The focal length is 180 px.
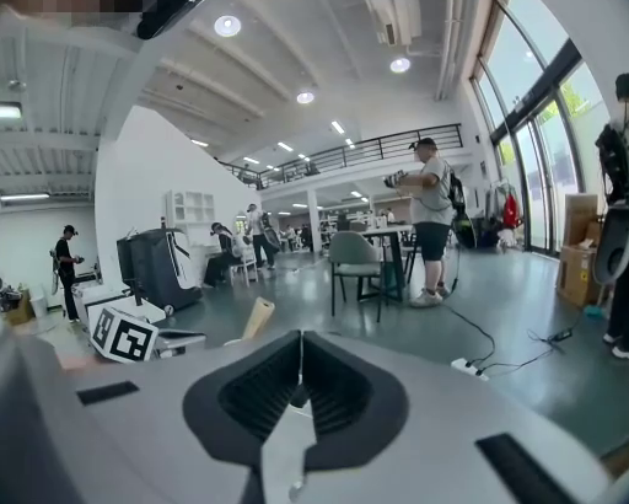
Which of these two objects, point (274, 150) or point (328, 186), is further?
point (274, 150)

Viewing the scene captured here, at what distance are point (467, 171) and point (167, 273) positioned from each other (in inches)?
295.92

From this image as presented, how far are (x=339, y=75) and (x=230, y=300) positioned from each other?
289.59 inches

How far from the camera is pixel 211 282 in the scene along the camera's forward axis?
10.386ft

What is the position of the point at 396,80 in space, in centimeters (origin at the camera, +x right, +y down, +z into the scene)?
(284.0, -569.4, 450.4)

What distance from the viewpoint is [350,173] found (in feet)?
18.34

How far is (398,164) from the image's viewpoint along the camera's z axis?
16.224ft

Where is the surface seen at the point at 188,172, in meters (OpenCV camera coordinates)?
(-2.558, -1.579, 3.102)

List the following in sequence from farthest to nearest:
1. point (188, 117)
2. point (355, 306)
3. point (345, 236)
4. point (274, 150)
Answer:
point (274, 150), point (188, 117), point (355, 306), point (345, 236)

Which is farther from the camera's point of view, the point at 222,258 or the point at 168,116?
the point at 168,116

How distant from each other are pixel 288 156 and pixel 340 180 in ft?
10.83

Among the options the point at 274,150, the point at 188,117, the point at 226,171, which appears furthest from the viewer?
the point at 274,150

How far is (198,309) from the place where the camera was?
6.827ft

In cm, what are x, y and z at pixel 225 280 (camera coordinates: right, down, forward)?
(-173.6, 58.5, 340.6)

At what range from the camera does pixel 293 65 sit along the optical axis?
4275 mm

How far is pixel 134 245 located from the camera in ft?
5.64

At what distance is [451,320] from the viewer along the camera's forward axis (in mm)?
1351

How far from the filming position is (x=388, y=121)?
5.11m

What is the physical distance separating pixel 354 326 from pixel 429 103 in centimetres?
703.4

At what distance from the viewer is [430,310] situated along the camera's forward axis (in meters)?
1.59

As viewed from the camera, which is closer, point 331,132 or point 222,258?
point 222,258

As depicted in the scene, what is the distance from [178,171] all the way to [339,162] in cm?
527.0

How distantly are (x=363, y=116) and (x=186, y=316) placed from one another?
23.721 ft
